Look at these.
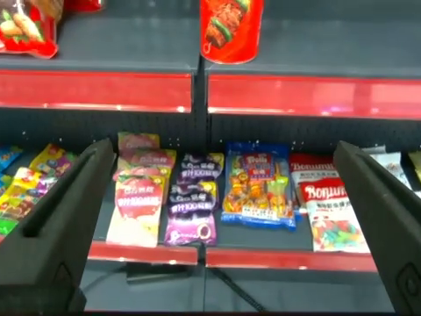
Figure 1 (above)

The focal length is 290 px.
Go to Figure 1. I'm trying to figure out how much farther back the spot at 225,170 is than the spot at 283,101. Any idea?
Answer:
38.6cm
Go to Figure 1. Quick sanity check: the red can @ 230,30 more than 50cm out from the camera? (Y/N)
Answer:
N
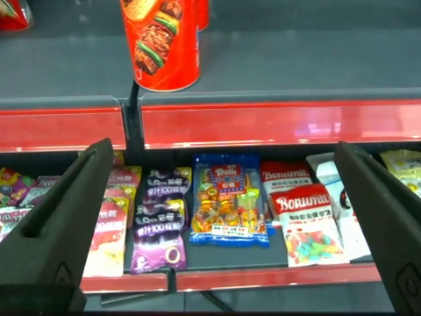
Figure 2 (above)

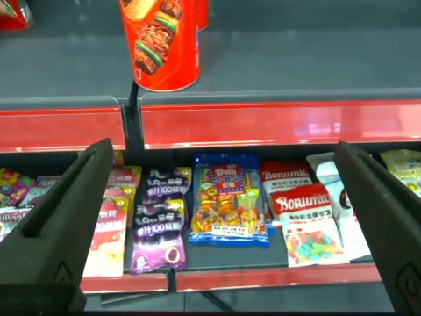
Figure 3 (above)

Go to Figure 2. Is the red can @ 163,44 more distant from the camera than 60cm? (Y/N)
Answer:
N
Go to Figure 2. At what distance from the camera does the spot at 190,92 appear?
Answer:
25.2cm
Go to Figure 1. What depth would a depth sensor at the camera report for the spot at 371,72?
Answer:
28.8cm
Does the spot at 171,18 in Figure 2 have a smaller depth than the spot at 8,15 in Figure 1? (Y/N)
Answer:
Y
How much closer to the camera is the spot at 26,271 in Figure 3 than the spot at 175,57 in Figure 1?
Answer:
24.2cm
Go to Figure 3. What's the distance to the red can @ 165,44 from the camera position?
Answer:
22.6cm
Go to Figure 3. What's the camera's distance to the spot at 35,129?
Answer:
24.7cm
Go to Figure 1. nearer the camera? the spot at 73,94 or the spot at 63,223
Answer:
the spot at 63,223
